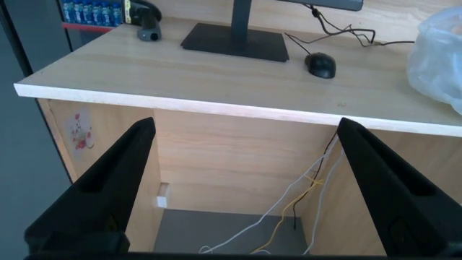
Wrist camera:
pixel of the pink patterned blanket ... No pink patterned blanket in this image
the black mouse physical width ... 5.1 cm
